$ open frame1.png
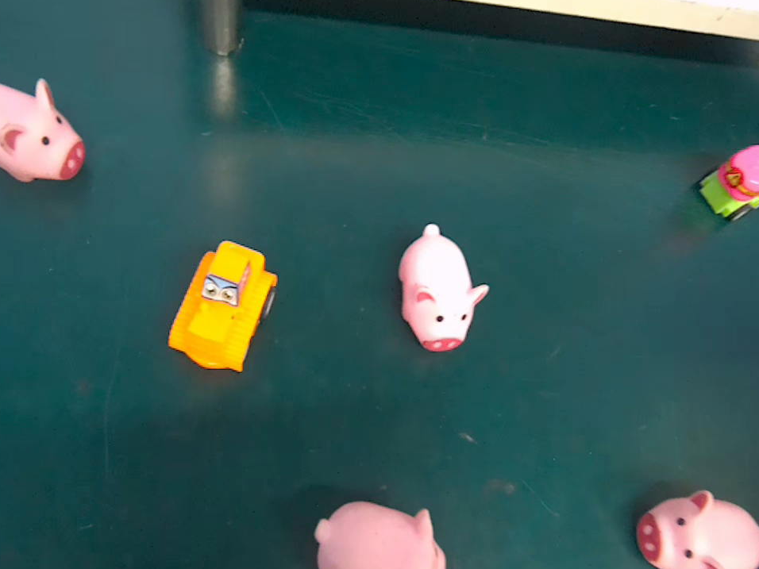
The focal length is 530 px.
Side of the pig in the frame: left.
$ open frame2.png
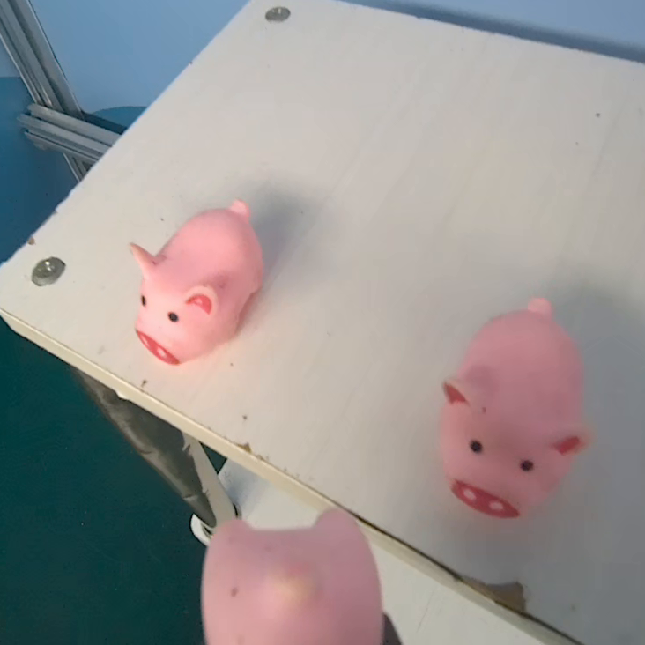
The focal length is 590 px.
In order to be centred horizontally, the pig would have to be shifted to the right.
